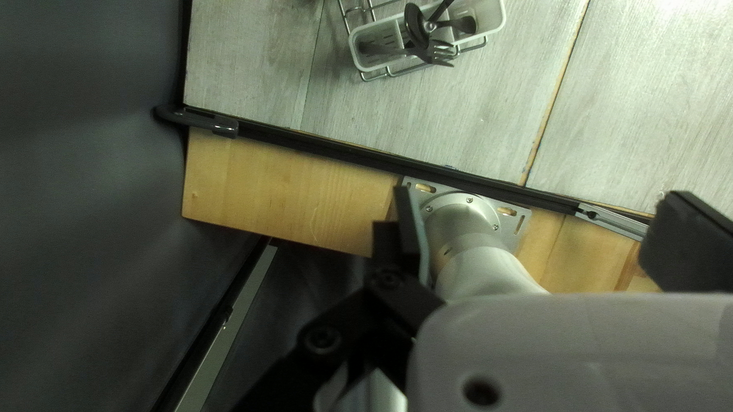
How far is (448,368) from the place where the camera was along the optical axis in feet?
0.227

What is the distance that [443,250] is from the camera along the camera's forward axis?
0.459m

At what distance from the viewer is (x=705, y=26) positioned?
499 millimetres

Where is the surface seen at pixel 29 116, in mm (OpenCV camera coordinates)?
(-260, -70, 319)

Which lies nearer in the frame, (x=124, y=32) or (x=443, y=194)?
(x=124, y=32)

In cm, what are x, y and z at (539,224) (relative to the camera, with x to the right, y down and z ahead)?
(25.0, 2.7, 58.6)

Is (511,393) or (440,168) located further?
(440,168)

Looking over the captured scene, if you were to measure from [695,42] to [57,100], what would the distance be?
695mm

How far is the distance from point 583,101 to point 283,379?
1.840 ft

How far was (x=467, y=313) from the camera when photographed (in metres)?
0.078

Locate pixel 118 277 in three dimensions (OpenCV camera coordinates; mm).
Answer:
(-265, 78, 444)

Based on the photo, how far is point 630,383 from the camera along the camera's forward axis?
0.065 meters

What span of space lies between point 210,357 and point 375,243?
1.870 feet

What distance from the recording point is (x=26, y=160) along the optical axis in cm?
32.1

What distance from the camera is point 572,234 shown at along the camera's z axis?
23.21 inches

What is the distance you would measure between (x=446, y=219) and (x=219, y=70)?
0.344 metres

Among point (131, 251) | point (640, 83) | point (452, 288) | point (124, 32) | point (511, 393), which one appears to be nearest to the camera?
point (511, 393)

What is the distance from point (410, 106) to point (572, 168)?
23.6 centimetres

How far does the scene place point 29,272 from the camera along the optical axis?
0.331 metres

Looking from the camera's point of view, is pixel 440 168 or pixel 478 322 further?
pixel 440 168

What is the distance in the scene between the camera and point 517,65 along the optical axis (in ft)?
1.703

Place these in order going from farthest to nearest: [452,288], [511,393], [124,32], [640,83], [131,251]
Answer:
1. [640,83]
2. [131,251]
3. [124,32]
4. [452,288]
5. [511,393]

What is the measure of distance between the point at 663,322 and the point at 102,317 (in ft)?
1.578
